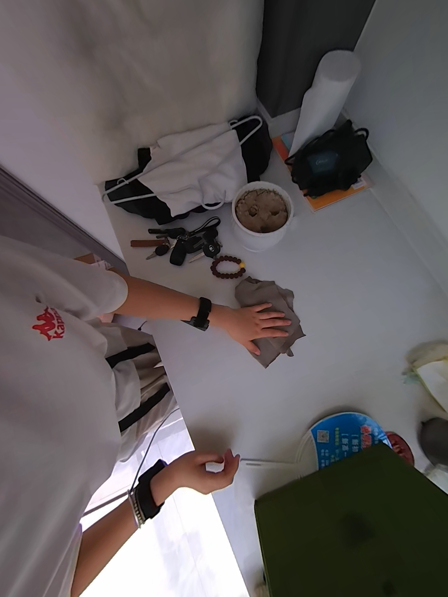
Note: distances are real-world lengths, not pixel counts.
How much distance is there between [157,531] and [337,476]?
4.778 ft

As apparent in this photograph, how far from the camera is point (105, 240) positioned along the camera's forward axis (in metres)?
0.822

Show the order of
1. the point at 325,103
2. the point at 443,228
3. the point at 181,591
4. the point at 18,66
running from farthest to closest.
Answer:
the point at 181,591 > the point at 443,228 > the point at 325,103 > the point at 18,66

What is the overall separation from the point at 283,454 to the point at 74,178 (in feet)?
2.938

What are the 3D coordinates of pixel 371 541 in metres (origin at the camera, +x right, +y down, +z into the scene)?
(0.221, 0.363, 0.296)

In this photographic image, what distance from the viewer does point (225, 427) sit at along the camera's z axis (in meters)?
0.461

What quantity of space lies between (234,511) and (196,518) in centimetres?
119.4

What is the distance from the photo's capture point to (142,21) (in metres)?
0.319

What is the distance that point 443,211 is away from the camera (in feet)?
2.570

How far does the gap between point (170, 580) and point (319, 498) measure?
141.1cm

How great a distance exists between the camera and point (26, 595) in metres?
0.171

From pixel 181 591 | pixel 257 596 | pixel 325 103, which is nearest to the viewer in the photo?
pixel 257 596

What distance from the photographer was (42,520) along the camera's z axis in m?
0.190

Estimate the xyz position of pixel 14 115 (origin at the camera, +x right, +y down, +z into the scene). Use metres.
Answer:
(-0.437, -0.381, 0.412)

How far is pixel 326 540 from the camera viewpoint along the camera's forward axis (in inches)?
12.44

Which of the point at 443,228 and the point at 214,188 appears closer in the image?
the point at 214,188

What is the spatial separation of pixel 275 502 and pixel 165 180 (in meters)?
0.729

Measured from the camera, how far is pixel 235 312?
1.371ft

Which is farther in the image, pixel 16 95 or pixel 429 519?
pixel 16 95

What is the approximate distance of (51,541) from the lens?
0.665 feet

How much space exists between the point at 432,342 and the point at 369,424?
0.255 meters

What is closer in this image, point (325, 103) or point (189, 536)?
point (325, 103)

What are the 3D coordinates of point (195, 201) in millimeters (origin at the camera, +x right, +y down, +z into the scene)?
(-66, -226, 459)
